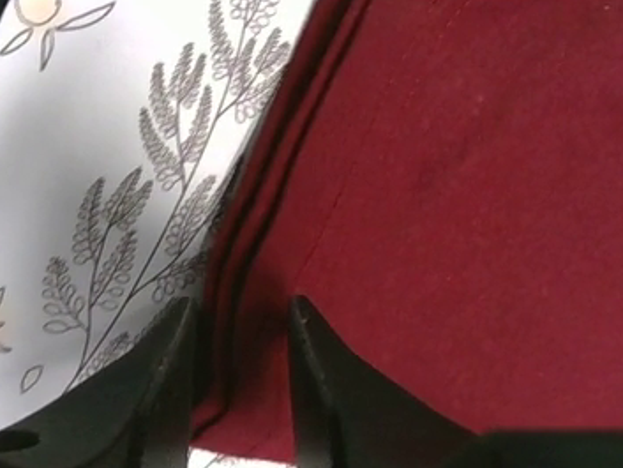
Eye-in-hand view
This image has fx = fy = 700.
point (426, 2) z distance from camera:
15.1 cm
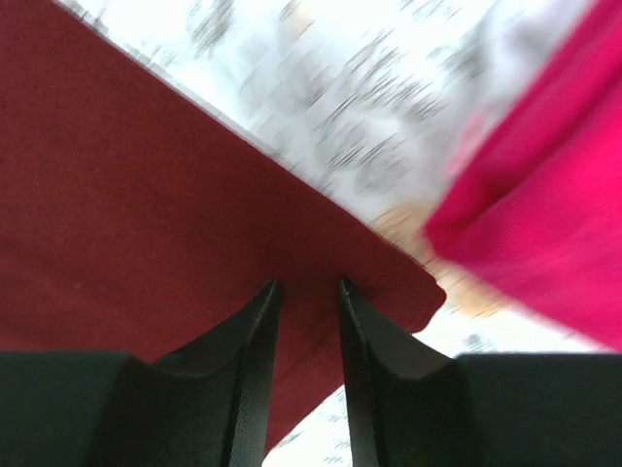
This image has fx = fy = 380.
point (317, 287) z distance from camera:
15.6 cm
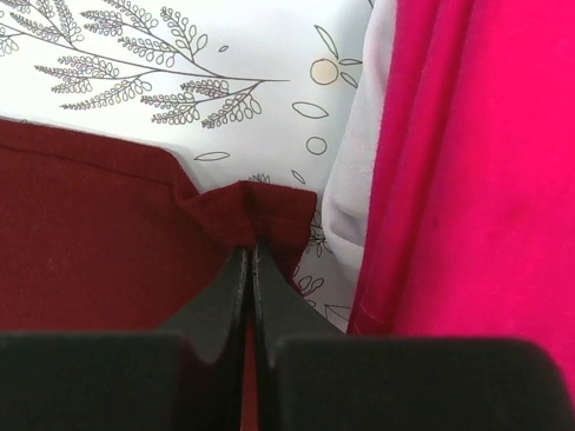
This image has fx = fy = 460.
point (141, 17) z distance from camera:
13.3 cm
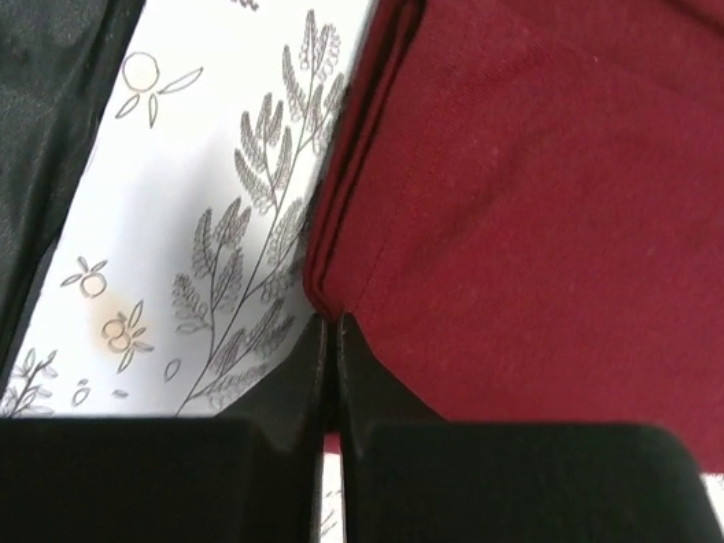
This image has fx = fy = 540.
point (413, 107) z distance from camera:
14.0 cm
